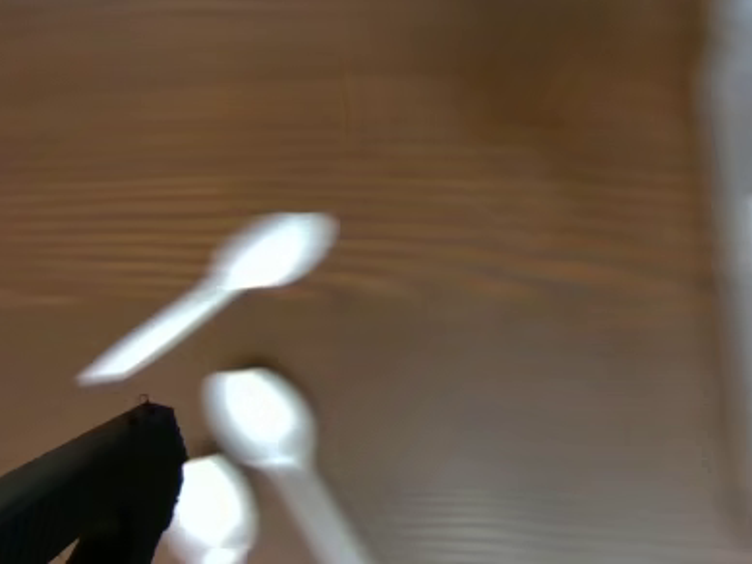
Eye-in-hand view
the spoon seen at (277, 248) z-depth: 0.395 m.
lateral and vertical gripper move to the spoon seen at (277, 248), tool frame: 0.120 m left, 0.119 m down.
